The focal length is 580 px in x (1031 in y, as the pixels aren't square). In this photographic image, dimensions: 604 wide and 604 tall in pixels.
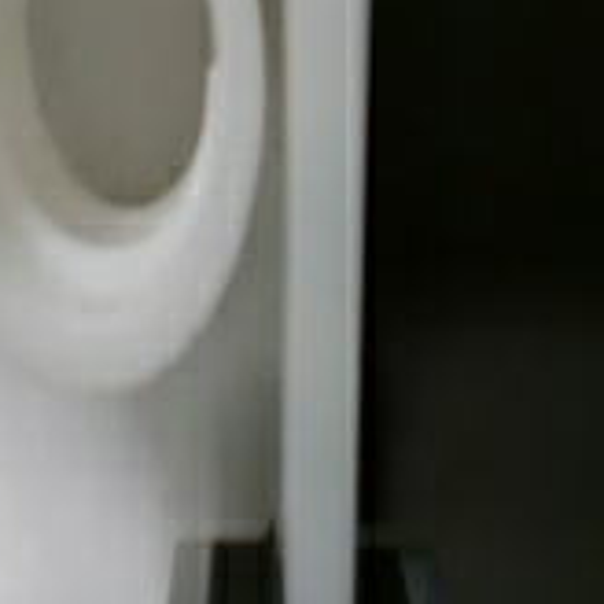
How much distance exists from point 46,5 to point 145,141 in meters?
0.016

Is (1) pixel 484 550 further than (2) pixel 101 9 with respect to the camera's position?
Yes

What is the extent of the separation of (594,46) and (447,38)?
0.068 ft

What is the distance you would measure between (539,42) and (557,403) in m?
0.032

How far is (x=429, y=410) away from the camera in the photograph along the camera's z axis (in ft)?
0.303

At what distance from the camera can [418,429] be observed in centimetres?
9.2

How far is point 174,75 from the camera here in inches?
3.09

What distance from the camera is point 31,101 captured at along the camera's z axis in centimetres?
7.9

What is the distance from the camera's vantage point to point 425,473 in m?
0.094

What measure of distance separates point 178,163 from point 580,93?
2.23 inches

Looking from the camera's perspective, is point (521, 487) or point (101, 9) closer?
point (101, 9)

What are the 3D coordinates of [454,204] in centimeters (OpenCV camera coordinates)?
(2.2, -0.8, 8.7)

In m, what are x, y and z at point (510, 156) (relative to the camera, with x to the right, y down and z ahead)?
(0.030, -0.012, 0.086)

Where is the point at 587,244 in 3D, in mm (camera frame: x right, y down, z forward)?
(42, -5, 89)

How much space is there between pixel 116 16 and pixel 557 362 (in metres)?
0.071

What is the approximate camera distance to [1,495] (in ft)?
0.294

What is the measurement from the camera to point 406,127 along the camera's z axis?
0.276 ft

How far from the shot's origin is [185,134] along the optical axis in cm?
7.7

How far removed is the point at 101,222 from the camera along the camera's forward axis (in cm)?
8.1
